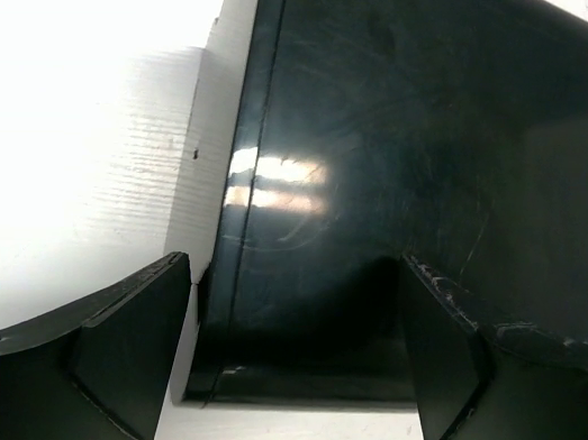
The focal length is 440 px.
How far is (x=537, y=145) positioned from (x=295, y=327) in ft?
0.40

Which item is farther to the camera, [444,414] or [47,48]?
[47,48]

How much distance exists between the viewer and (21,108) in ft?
0.90

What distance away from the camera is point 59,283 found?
277 millimetres

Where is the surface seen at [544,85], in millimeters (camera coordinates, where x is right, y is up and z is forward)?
(102, 55, 175)

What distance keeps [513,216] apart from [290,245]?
0.09 m

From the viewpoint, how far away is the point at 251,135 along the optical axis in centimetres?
13.3

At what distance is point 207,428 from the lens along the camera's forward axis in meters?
0.31

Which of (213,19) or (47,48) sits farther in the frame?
(213,19)

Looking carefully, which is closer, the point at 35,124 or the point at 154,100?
the point at 35,124

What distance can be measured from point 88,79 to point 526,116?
0.847 ft

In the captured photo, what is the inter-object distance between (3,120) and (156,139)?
89mm

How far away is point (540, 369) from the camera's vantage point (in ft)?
0.18

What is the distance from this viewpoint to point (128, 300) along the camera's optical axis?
102 millimetres

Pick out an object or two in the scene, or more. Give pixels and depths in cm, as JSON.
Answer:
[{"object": "cabinet", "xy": [428, 164], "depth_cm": 15.4}, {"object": "table", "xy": [69, 108], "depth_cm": 28.2}]

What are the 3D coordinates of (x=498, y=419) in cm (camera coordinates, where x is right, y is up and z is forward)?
(3.2, -3.2, 6.9)

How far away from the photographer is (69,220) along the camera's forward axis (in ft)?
0.92

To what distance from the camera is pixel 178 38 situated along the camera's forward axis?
0.31 meters
